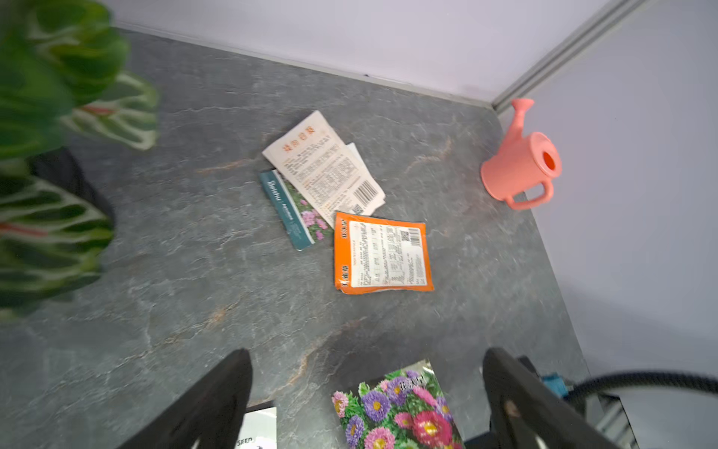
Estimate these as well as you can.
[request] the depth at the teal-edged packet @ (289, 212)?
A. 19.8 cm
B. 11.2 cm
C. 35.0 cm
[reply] C. 35.0 cm
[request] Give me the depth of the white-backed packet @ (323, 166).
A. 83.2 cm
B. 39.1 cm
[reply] B. 39.1 cm
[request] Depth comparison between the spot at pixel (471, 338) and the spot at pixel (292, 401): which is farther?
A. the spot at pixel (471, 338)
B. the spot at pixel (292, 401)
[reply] A. the spot at pixel (471, 338)
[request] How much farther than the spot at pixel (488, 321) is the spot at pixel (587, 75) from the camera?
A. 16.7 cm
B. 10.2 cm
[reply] B. 10.2 cm
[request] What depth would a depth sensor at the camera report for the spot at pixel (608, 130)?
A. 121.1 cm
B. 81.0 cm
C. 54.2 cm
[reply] C. 54.2 cm
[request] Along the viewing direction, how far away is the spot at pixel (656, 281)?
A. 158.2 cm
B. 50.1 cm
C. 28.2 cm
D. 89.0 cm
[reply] B. 50.1 cm
